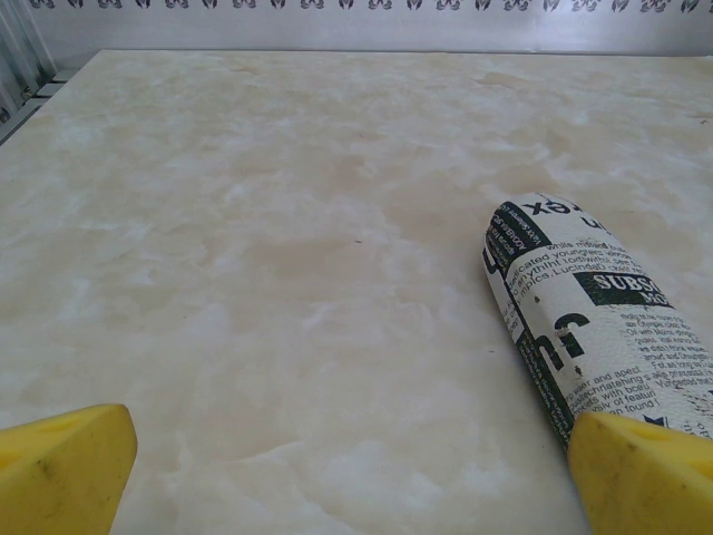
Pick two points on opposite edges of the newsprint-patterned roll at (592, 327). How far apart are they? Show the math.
Physical span ~ 5.9 cm
Endpoints: (523, 361), (663, 294)
Span in pixels = sqrt((663 - 523)**2 + (361 - 294)**2) = 155 px
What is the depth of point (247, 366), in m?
0.18
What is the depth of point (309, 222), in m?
0.24
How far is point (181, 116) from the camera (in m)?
0.32
